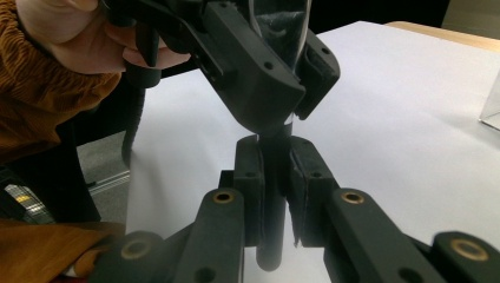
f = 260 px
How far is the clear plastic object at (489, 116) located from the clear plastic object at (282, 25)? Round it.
27 cm
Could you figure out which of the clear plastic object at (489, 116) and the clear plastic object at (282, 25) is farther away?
The clear plastic object at (489, 116)
